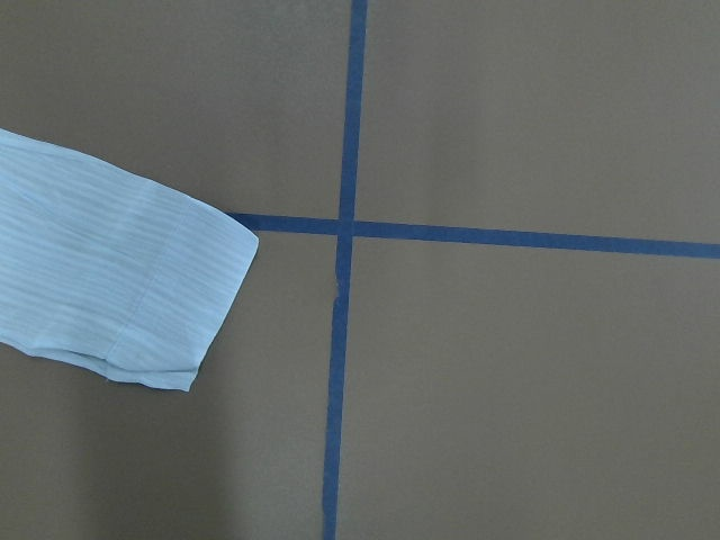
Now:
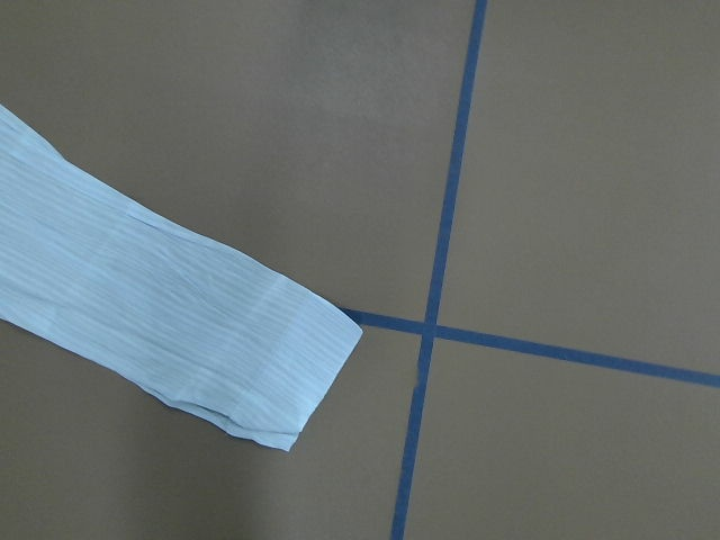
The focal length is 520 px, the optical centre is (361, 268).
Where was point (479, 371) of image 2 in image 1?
[411, 271]
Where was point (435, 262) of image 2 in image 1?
[344, 143]
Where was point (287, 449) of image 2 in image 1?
[186, 389]
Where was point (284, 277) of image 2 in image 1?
[153, 182]
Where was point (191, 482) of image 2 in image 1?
[74, 440]
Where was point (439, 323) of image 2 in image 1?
[356, 218]
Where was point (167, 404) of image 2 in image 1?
[26, 353]
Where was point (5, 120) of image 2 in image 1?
out of view
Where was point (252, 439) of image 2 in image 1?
[140, 382]
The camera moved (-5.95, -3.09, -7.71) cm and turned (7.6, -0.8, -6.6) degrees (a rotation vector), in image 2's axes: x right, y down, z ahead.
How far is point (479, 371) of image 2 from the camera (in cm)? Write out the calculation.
Same point in image 1: (411, 271)
Lens distortion: small
Corrected for the turn = (411, 271) rotated by (-7.6, 0.8, 6.6) degrees = (414, 347)
Shift in x = 414 - 479 = -65 px
Pixels from centre = 414 - 361 = 53 px
Depth = (focal length * move right - pixels from centre * move ahead) / shift = (520 * (-5.95) - 53 * (-7.71)) / (-65) = (-3094 - (-408.63)) / (-65) = -2685.37 / (-65) = 41.3 cm
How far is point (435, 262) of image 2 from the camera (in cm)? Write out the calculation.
Same point in image 1: (344, 143)
Lens distortion: small
Corrected for the turn = (344, 143) rotated by (-7.6, 0.8, 6.6) degrees = (362, 213)
Shift in x = 362 - 435 = -73 px
Pixels from centre = 362 - 361 = 1 px
Depth = (focal length * move right - pixels from centre * move ahead) / shift = (520 * (-5.95) - 1 * (-7.71)) / (-73) = (-3094 - (-7.71)) / (-73) = -3086.29 / (-73) = 42.3 cm
